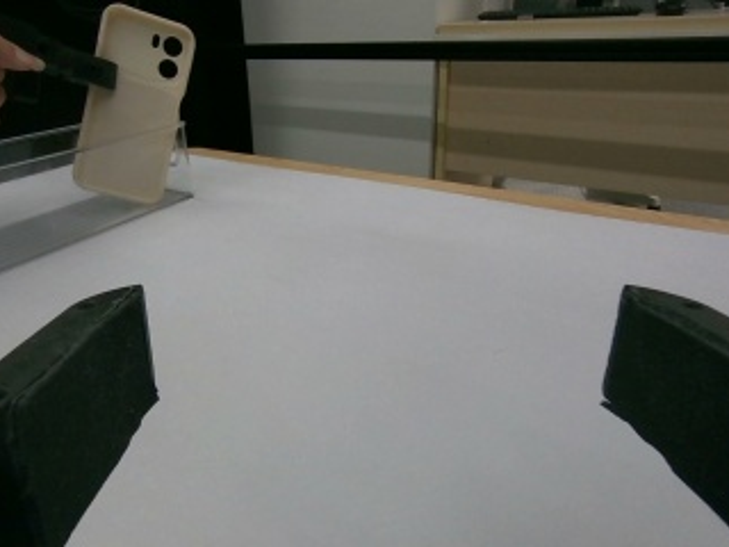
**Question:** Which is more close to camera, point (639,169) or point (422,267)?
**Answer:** Point (422,267).

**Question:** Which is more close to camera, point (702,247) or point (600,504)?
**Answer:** Point (600,504).

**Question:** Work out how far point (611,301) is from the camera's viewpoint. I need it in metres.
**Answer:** 0.302 m.

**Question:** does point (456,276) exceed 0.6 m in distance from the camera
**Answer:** Nope.

